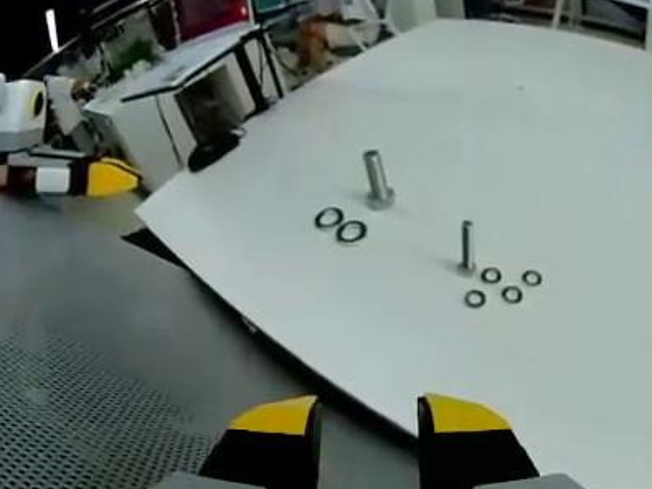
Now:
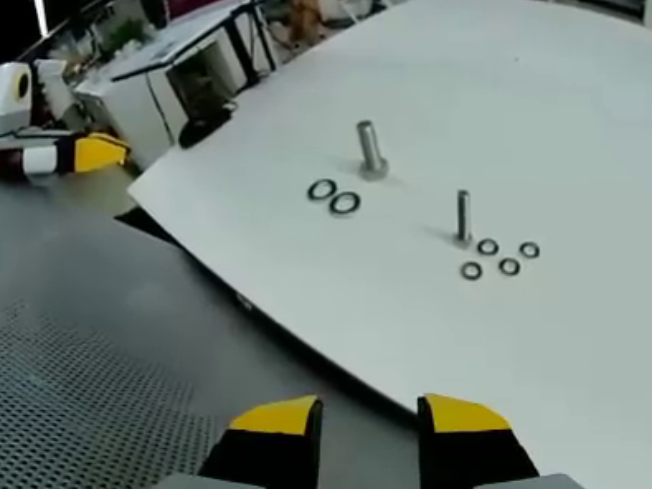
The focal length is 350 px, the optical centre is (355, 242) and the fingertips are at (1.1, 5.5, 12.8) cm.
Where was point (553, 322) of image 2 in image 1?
[555, 347]
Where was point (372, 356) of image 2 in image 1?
[375, 381]
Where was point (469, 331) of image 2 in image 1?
[472, 357]
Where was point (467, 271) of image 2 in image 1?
[470, 299]
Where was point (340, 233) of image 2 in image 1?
[345, 262]
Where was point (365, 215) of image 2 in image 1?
[371, 244]
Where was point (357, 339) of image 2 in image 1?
[360, 365]
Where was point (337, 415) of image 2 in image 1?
[340, 437]
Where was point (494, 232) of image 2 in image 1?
[497, 260]
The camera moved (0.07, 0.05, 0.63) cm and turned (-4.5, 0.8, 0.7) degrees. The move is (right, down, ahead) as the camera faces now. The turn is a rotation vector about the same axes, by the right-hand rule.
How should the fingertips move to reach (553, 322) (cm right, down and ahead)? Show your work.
Match in image 1: (555, 347)
Lens distortion: too large to triangulate
Depth ≈ 23.9 cm
Right of the camera ≈ 15.7 cm
Down from the camera ≈ 6.3 cm
Offset = (right, down, depth) − fingertips = (15.7, 6.3, 23.9) − (1.1, 5.5, 12.8) = (14.6, 0.8, 11.1) cm
Between the fingers? no
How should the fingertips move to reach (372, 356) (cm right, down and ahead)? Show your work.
Match in image 1: (375, 381)
Lens distortion: small
With the camera's turn undone = (375, 381) rotated by (4.5, -0.8, -0.7) degrees = (371, 350)
Parallax in y = 350 − 356 = -6 px, too small to triangulate
Depth ≈ 26.2 cm
Right of the camera ≈ 1.3 cm
Down from the camera ≈ 8.8 cm
Offset = (right, down, depth) − fingertips = (1.3, 8.8, 26.2) − (1.1, 5.5, 12.8) = (0.2, 3.3, 13.4) cm
Between the fingers? no
